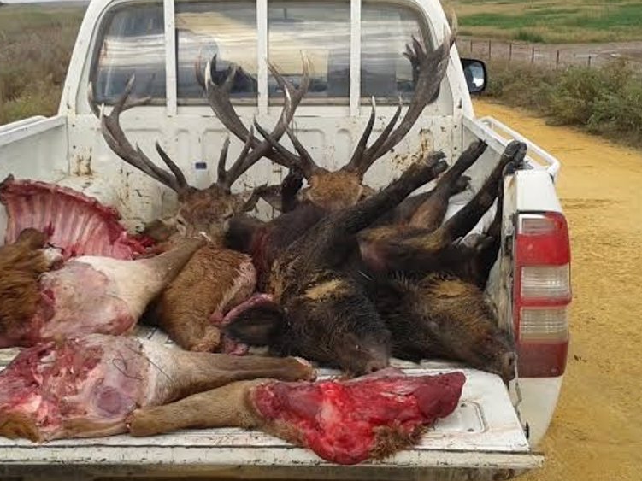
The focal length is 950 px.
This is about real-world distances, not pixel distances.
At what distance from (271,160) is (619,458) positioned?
2291mm

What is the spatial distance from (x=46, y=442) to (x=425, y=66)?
3110mm

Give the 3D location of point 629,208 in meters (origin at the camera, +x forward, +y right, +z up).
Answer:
(10.35, 3.33, 0.35)

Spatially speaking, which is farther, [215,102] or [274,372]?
[215,102]

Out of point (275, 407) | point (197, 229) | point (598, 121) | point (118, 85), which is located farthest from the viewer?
point (598, 121)

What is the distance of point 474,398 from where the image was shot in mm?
2853

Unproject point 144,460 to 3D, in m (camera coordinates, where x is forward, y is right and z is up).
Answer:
(2.48, -0.46, -0.58)

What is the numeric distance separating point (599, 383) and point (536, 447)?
2.33 metres

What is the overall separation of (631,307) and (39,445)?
5408mm

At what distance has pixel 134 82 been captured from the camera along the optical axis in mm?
5344

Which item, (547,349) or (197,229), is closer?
(547,349)

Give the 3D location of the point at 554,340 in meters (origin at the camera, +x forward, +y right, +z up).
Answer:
(3.01, 0.73, -0.31)

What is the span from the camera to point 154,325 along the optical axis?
3662 millimetres

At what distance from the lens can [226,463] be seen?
249cm

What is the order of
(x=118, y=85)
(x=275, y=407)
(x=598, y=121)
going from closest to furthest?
(x=275, y=407)
(x=118, y=85)
(x=598, y=121)

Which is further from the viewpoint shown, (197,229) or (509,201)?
(197,229)

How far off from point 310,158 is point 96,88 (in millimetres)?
1336

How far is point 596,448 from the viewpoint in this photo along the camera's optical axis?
481 cm

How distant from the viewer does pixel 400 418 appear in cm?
258

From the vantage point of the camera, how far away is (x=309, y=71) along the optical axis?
5310 millimetres

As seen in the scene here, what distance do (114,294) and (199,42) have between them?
227 centimetres

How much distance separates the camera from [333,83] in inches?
210

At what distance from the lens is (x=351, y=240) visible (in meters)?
3.63
